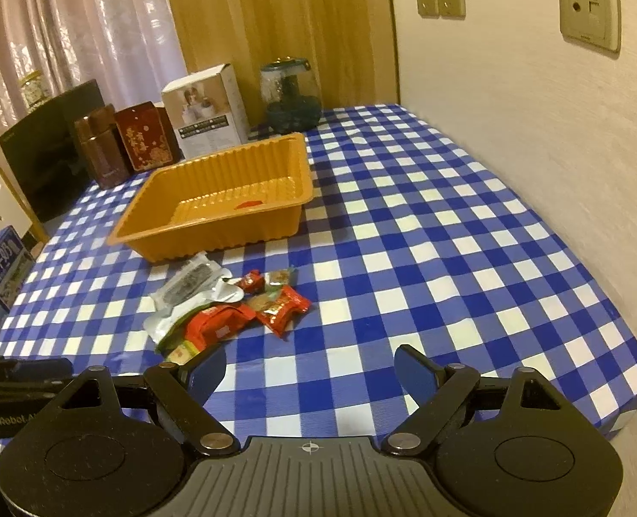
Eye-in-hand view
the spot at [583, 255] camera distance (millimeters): 290
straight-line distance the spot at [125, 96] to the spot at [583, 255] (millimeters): 1822
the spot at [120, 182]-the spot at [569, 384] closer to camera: spot at [569, 384]
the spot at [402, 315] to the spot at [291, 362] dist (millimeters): 110
